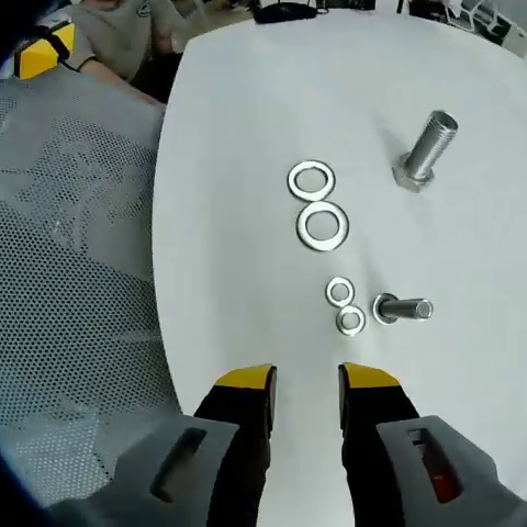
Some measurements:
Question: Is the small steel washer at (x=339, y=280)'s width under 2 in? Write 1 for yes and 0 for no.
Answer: 1

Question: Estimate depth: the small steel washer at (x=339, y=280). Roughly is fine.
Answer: 0.15 m

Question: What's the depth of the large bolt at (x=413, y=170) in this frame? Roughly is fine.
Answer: 0.14 m

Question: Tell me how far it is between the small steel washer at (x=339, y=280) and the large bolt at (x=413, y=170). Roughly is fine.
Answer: 0.09 m

